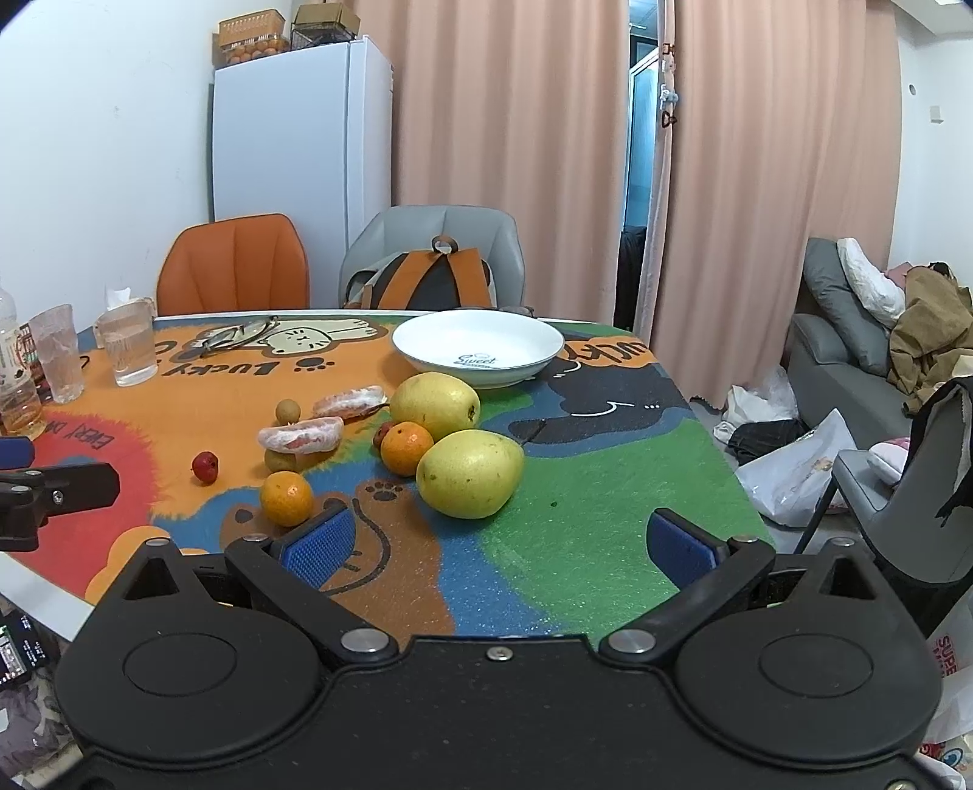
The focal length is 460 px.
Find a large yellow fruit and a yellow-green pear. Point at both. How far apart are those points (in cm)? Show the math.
Large yellow fruit: pixel (433, 406), depth ≈ 36.1 cm
Yellow-green pear: pixel (470, 473), depth ≈ 28.4 cm
Offset in the image plane ≈ 5.3 cm
Depth offset = 36.1 - 28.4 = 7.7 cm
Straight-line distance = √(offset in the image plane² + depth offset²) = √(5.3² + 7.7²) = 9.3 cm
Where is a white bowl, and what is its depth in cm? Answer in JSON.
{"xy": [478, 347], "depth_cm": 57.8}
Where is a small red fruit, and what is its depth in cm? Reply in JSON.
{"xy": [205, 465], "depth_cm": 31.1}
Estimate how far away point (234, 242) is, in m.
1.12
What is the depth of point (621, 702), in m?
0.04
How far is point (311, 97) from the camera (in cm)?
103.0
